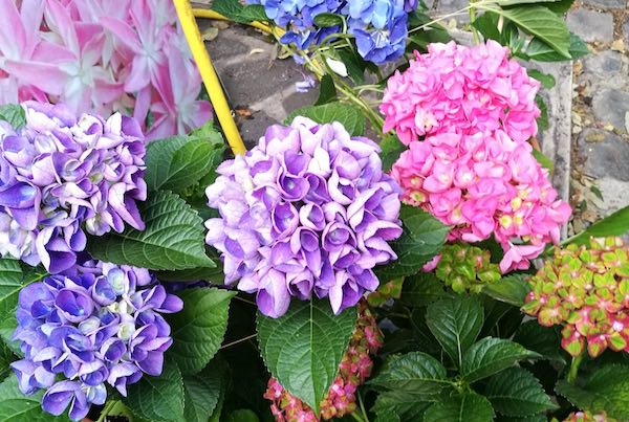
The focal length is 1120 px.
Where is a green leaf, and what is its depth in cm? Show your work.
Location: (157, 238)
Edges: (88, 249), (203, 229)
Apparent size = √((203 − 88)² + (249 − 229)²) = 117 px
Physical size ≈ 9.4 cm
Depth = focal length × physical size / apparent size = 1120 × 9.4 / 117 = 90.0 cm
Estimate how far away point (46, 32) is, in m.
1.157
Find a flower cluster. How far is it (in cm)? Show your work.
Location: (304, 216)
Edges: (224, 270), (380, 165)
Apparent size = √((380 − 224)² + (270 − 165)²) = 188 px
Physical size ≈ 14.4 cm
Depth = focal length × physical size / apparent size = 1120 × 14.4 / 188 = 85.8 cm
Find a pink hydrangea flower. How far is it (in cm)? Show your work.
Location: (483, 192)
Edges: (404, 152), (559, 229)
Apparent size = √((559 − 404)² + (229 − 152)²) = 173 px
Physical size ≈ 15.2 cm
Depth = focal length × physical size / apparent size = 1120 × 15.2 / 173 = 98.4 cm
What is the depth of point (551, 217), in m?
0.999
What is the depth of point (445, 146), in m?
0.993
